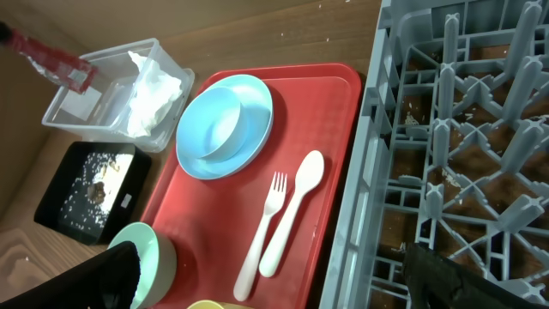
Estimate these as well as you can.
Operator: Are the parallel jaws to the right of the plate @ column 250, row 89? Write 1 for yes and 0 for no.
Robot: 1
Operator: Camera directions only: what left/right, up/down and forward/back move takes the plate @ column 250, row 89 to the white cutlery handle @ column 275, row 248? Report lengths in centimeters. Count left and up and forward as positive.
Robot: (-4, -21, -13)
